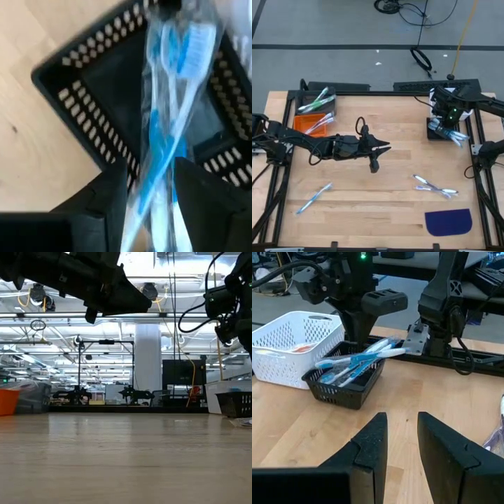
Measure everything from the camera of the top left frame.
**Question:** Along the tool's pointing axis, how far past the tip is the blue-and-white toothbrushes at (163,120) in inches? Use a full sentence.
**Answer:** Only counting the approach direction, the blue-and-white toothbrushes at (163,120) is forward of the fingertip plane by 2.2 inches.

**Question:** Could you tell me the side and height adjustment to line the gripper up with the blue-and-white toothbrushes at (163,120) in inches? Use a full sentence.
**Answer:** To point right at the blue-and-white toothbrushes at (163,120), I need to shift 0.6 inches to the right and 0.2 inches up.

